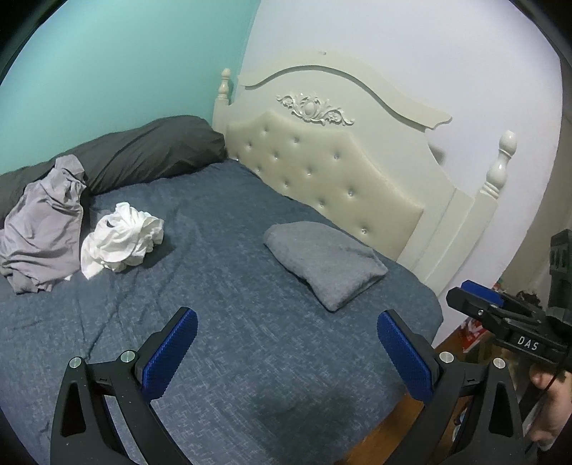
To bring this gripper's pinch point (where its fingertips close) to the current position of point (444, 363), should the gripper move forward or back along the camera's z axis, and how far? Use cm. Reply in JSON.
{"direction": "back", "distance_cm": 6.9}

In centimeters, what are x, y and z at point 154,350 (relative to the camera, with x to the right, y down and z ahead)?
(-5.3, 4.3, 7.1)

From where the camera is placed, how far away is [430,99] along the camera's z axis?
487 millimetres

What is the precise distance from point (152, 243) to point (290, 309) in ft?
1.27

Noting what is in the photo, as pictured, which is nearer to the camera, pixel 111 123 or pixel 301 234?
pixel 301 234

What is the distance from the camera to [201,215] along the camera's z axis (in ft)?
2.44

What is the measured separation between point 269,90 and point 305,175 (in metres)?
0.44

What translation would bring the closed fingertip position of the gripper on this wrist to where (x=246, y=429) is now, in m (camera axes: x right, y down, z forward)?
(-0.062, 0.263, 0.132)

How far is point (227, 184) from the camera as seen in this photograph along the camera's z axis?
3.086ft

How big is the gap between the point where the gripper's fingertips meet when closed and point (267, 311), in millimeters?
372

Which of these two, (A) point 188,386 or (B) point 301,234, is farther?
(B) point 301,234

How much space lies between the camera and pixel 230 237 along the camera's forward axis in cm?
67.9

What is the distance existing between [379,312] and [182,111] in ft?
4.33

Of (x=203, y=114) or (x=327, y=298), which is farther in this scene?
(x=203, y=114)

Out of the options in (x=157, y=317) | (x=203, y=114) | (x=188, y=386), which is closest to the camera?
(x=188, y=386)

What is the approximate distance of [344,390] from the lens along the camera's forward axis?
1.119ft

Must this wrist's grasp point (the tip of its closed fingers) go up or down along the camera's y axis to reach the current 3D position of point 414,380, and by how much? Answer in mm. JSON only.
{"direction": "down", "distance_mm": 22}

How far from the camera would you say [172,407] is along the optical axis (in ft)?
0.88

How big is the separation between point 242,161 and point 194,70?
635mm

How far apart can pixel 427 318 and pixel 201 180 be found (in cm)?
101.9

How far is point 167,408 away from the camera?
0.26m

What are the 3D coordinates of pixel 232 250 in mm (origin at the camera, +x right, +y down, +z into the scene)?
(-151, 20, 631)

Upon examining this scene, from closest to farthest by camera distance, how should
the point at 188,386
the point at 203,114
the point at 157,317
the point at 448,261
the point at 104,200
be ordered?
1. the point at 188,386
2. the point at 157,317
3. the point at 448,261
4. the point at 104,200
5. the point at 203,114

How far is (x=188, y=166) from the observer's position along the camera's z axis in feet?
3.08

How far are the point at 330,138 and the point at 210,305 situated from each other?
658mm

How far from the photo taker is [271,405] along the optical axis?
30.8 centimetres

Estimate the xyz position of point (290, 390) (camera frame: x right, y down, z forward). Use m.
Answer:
(0.010, 0.261, 0.337)
